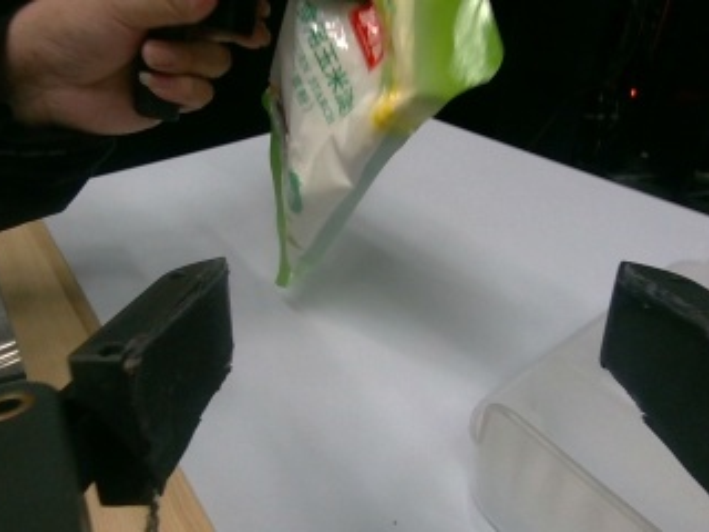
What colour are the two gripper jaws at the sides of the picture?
The gripper jaws are black.

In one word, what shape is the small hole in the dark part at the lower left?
Round

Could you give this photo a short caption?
Package held above a white table

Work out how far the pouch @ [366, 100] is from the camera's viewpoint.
23.5 cm

